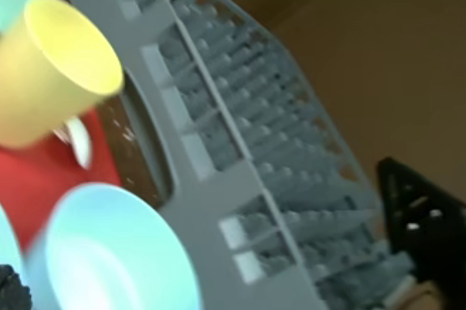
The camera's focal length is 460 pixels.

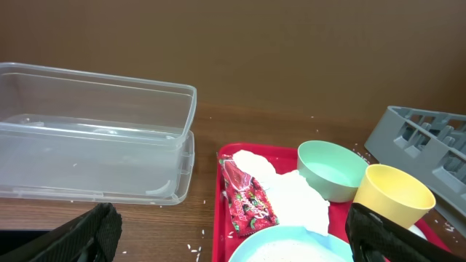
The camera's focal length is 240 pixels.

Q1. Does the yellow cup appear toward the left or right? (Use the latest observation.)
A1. right

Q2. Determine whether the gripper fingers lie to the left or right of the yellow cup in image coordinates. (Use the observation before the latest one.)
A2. right

